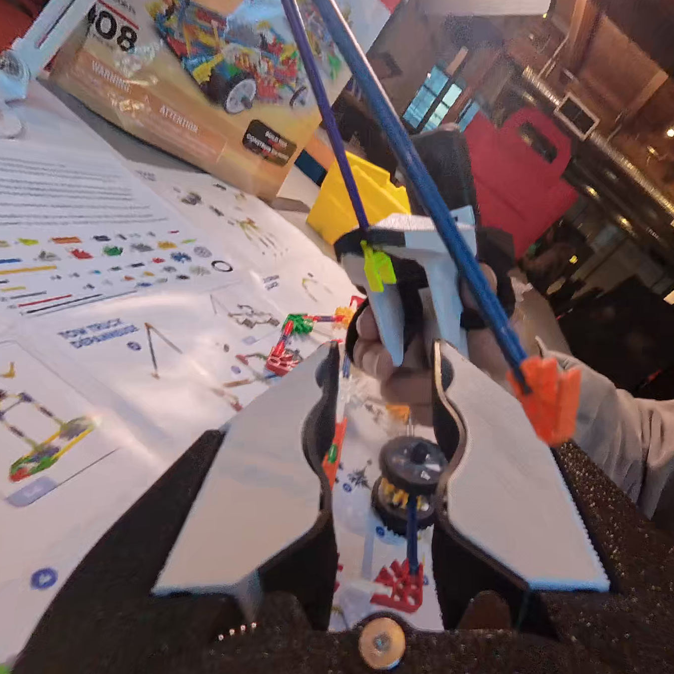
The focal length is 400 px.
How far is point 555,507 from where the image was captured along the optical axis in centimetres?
6.7

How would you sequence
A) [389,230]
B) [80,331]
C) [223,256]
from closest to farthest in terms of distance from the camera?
[389,230] < [80,331] < [223,256]

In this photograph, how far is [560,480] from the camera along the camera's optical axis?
0.072m

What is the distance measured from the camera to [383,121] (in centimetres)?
10.2

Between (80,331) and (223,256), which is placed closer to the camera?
(80,331)

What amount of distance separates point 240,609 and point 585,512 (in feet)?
0.202

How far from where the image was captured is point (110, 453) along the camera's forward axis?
7.28 inches

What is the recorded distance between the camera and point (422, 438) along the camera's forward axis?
0.804ft

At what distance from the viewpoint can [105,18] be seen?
0.429 metres

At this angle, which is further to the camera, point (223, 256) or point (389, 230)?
point (223, 256)

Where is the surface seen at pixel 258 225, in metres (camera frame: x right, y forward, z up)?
(-0.079, 0.482, 0.116)

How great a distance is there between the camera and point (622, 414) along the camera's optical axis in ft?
1.125

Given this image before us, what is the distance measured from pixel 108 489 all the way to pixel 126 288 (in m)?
0.142

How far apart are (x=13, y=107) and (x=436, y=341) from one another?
0.397m

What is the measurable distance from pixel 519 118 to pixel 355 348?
101.2 cm

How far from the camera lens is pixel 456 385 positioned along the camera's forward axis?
0.107 metres

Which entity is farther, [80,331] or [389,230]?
[80,331]

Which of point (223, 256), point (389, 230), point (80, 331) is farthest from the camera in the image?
point (223, 256)

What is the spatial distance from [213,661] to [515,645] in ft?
0.125

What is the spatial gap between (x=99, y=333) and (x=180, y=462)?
17.5 cm

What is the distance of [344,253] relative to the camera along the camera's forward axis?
0.560 feet

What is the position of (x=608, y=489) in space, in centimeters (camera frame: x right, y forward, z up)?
(5.4, 6.9, -3.0)

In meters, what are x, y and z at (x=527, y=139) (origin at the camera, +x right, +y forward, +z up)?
(0.473, 0.987, 0.468)
